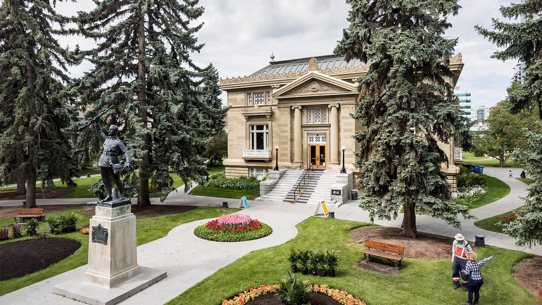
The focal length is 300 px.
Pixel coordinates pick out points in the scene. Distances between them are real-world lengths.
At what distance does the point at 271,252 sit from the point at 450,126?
9.13 metres

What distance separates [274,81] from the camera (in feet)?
105

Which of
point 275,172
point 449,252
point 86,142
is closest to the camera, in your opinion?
point 449,252

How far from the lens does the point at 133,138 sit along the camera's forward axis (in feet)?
60.6

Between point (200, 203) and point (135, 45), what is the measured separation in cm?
1255

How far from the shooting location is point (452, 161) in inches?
1015

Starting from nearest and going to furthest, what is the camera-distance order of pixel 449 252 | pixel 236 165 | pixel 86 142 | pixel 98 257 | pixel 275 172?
pixel 98 257 < pixel 449 252 < pixel 86 142 < pixel 275 172 < pixel 236 165

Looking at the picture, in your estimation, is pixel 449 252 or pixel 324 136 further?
pixel 324 136

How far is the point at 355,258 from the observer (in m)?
11.8

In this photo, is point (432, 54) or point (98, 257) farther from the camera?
point (432, 54)

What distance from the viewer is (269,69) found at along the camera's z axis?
36.2m

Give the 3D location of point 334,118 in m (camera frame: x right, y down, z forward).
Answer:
(5.82, -3.11, 27.58)

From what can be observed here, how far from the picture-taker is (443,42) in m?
13.2

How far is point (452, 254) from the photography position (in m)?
10.4

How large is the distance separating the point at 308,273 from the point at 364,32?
37.2 feet

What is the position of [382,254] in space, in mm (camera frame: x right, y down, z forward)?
(4142, 3774, 11219)

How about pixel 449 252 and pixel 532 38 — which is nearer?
pixel 532 38

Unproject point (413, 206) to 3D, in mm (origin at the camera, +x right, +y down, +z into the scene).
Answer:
(6700, 2535, 14219)

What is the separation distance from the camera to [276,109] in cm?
3166

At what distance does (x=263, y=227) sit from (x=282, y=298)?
8073 mm

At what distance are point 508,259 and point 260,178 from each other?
75.4ft

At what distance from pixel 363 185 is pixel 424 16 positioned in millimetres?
8207

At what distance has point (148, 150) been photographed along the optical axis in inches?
767
